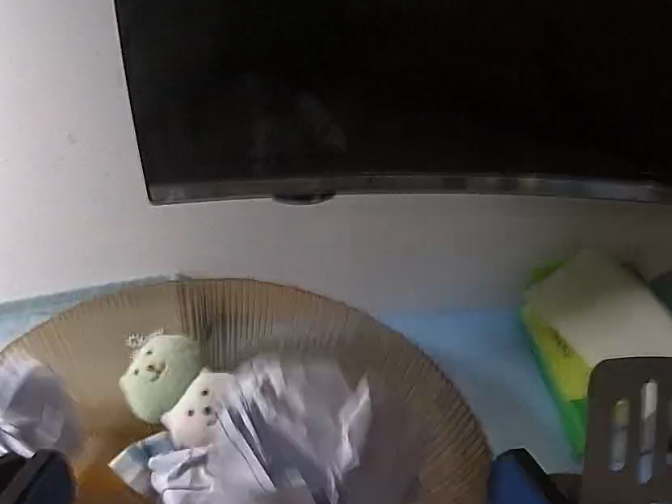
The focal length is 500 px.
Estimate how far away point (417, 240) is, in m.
0.319
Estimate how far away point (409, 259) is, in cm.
32.8
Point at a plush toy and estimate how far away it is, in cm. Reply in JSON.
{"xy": [161, 371], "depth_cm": 25.9}
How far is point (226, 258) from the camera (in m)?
0.330
